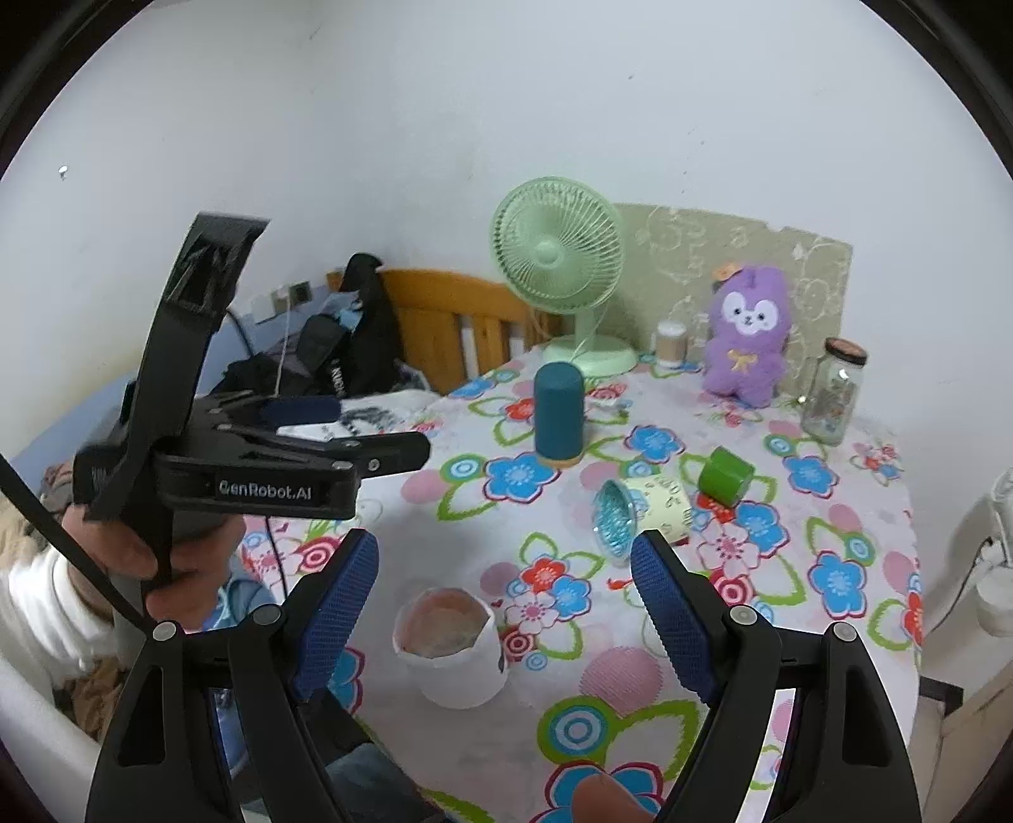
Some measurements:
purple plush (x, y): (x=749, y=333)
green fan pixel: (x=561, y=266)
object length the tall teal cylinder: 11.2 cm.
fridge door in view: No.
